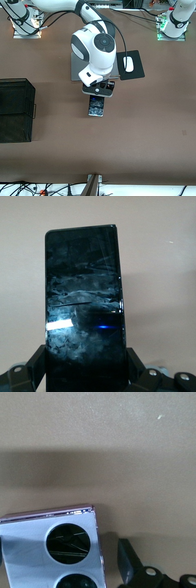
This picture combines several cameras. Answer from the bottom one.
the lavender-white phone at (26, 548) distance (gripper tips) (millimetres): 32
